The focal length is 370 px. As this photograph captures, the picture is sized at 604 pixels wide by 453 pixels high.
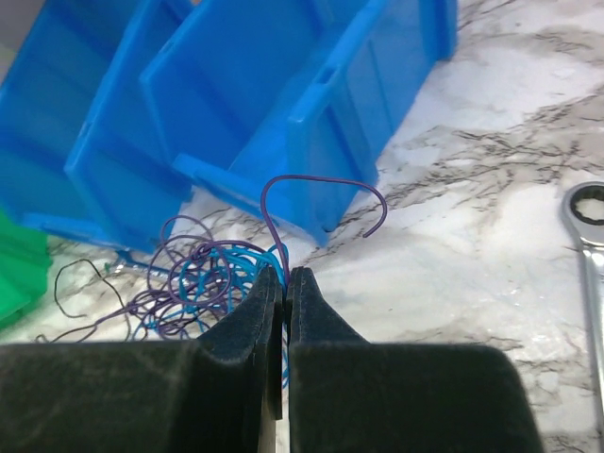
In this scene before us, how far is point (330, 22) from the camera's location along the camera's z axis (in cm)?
36.8

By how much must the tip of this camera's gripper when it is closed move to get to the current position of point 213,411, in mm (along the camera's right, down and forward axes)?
(-5, 2, -106)

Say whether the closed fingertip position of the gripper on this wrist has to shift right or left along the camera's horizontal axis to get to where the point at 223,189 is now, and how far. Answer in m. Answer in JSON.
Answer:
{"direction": "left", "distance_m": 0.054}

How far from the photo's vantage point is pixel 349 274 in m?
0.261

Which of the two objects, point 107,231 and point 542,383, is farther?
point 107,231

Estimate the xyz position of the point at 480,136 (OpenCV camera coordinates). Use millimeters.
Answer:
(128, -67, 268)

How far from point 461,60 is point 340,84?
0.547 ft

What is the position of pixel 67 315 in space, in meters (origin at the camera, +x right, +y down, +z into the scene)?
(-0.225, 0.083, 0.348)

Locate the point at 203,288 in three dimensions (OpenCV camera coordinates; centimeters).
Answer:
(-7.8, 4.6, 28.4)

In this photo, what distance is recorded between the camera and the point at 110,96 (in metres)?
0.260

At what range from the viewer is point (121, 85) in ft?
0.870

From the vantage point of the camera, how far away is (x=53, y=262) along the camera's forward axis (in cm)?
38.9

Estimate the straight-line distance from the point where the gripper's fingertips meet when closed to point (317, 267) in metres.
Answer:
0.124

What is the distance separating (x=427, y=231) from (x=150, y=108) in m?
0.217

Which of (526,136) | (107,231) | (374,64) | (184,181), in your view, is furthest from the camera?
(184,181)

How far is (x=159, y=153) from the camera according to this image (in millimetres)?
306

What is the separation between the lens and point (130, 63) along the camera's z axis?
0.887 ft

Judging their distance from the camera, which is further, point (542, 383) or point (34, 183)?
point (34, 183)

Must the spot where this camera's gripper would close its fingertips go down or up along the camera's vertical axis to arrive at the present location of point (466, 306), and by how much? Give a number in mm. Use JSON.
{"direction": "down", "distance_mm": 27}

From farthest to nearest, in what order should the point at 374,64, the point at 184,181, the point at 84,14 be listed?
1. the point at 84,14
2. the point at 184,181
3. the point at 374,64

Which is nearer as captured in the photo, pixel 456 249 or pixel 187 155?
pixel 456 249

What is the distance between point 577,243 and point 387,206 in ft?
0.384

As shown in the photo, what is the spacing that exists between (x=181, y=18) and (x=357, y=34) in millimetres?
189

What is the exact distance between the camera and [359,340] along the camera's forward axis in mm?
79

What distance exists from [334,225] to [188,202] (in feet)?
0.505

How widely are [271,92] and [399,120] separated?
0.421ft

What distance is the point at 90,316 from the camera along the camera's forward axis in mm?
337
